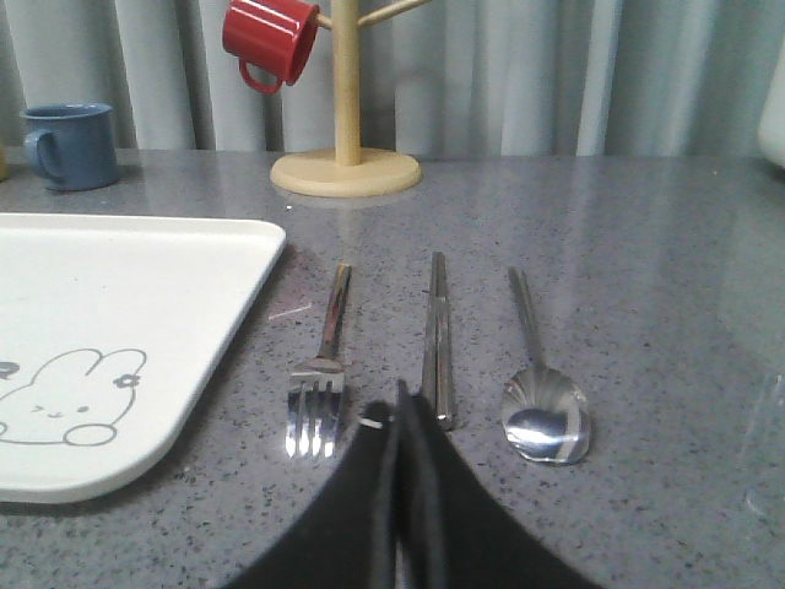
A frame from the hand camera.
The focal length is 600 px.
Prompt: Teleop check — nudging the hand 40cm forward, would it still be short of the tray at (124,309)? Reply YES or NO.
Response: NO

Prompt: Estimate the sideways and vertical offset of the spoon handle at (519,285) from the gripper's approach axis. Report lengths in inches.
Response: 3.0in right, then 2.5in down

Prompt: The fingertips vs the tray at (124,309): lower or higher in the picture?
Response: lower

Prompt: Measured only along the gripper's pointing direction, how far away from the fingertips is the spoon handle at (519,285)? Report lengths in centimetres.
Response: 25.5cm

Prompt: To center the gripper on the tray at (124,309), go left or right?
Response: left

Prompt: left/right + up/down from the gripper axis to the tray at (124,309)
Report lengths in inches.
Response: 6.1in left, then 2.6in down

